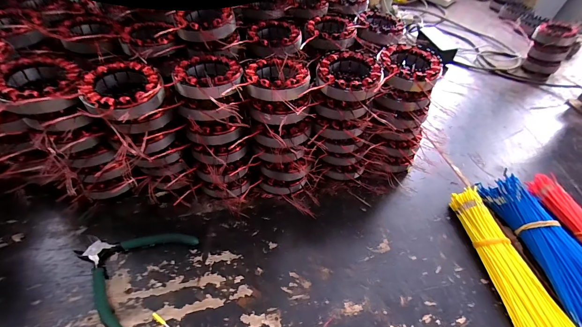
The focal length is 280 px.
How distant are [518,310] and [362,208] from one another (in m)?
0.22

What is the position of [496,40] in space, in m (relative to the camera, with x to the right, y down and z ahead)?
(0.689, -0.412, 0.928)

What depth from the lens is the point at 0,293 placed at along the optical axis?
32.5cm

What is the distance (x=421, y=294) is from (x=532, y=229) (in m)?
0.20

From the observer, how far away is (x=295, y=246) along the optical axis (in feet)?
1.29

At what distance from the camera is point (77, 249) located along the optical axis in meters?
0.37

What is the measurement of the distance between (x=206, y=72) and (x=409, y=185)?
37.6 cm

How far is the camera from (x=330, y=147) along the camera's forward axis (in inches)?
16.60

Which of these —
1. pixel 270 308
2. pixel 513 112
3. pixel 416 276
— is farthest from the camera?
pixel 513 112

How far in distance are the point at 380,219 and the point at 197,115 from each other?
0.31 meters

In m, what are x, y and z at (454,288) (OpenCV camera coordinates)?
(0.213, 0.163, 0.361)

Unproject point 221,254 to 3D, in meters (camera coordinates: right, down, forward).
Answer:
(-0.095, 0.125, 0.379)

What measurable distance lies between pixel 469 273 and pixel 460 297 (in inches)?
1.62

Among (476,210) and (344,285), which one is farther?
(476,210)

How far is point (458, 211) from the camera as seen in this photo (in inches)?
16.80

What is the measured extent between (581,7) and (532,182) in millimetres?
1921

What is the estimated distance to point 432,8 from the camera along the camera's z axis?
3.534 ft

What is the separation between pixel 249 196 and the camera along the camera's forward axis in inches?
17.71

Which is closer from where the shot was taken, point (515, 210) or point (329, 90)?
point (329, 90)

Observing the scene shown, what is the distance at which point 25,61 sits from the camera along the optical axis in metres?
0.33

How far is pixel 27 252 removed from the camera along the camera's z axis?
360 millimetres

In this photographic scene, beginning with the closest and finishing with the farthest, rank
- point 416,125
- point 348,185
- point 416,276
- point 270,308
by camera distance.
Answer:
point 270,308, point 416,276, point 416,125, point 348,185

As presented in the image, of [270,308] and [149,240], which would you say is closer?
[270,308]
